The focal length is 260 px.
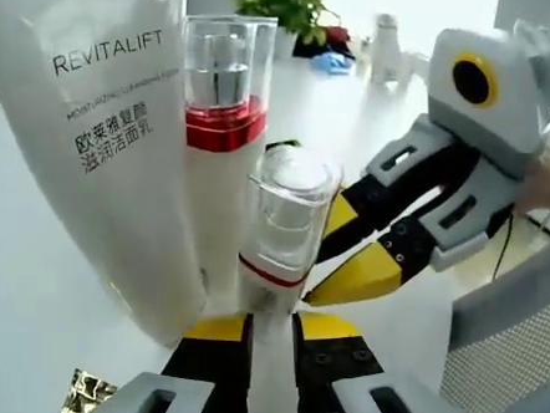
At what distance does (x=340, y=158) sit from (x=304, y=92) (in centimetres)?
28.3

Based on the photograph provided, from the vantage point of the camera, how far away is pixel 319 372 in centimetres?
6.7

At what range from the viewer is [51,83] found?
31 millimetres

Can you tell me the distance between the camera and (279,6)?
2.332 feet

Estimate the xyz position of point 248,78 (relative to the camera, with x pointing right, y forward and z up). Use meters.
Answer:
(-0.010, 0.090, 0.048)

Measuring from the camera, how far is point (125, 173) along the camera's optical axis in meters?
0.06

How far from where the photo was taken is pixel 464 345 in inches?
6.45

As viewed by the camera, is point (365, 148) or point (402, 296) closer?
point (402, 296)

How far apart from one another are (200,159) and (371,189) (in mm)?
92

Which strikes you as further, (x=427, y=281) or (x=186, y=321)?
(x=427, y=281)

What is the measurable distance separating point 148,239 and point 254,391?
0.380 feet

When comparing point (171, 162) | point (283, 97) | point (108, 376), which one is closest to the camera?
point (171, 162)

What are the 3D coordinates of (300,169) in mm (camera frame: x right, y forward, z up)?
(8, 85, 12)

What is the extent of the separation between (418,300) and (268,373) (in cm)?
13.6

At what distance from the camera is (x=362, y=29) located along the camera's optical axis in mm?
1720

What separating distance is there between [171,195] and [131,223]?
0.055 ft

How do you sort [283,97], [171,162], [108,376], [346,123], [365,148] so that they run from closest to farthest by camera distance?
[171,162]
[108,376]
[365,148]
[346,123]
[283,97]

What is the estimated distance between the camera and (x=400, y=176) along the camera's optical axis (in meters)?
0.13

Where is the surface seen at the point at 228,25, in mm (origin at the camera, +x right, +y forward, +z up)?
(-15, 70, 59)

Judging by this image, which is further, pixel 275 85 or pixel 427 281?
pixel 275 85

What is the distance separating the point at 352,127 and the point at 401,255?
370 mm

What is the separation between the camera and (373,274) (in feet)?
0.36

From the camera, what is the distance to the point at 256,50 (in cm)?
8.6
